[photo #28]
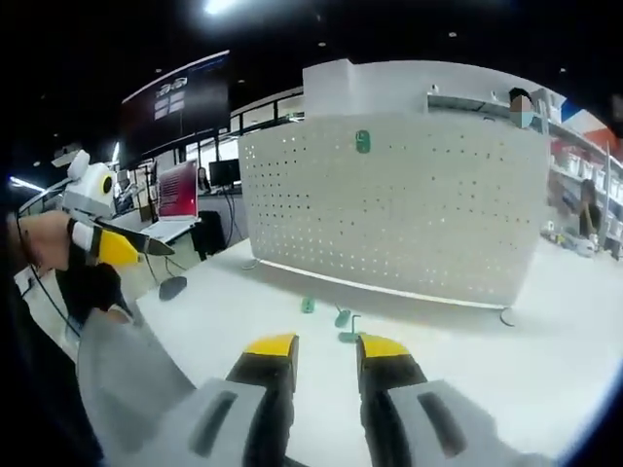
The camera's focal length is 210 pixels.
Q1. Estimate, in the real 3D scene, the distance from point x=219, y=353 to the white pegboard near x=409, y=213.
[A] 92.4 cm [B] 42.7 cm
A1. [B]

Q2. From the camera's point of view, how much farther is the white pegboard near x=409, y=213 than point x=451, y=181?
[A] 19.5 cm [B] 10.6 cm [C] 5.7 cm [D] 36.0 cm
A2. [C]

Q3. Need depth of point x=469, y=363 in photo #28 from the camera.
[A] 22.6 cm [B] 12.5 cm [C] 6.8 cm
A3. [A]

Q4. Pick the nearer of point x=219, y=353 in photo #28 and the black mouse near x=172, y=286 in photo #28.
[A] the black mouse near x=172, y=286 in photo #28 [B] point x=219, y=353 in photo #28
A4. [B]

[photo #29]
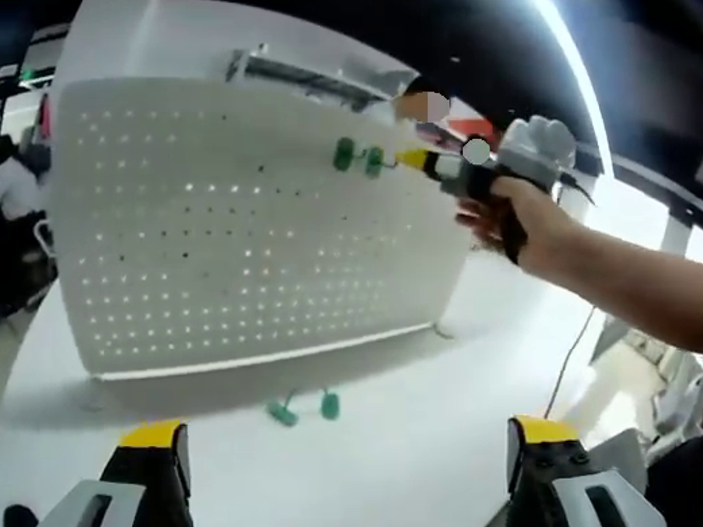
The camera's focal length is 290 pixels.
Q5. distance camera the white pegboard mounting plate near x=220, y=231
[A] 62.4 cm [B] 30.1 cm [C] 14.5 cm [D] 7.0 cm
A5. [B]

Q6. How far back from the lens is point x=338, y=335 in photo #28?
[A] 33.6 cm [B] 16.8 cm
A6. [A]

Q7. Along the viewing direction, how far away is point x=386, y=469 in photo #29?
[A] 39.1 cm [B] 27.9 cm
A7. [B]

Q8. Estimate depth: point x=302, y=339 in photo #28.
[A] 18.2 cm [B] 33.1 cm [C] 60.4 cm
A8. [B]

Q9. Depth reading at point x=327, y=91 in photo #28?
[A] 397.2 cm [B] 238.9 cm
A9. [B]

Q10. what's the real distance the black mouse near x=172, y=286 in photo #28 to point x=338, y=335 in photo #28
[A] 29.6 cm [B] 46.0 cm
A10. [B]

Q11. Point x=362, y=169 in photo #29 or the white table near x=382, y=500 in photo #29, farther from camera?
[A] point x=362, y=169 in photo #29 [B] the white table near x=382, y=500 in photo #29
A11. [A]

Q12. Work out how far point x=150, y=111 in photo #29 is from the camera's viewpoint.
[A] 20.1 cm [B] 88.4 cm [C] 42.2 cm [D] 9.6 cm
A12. [A]

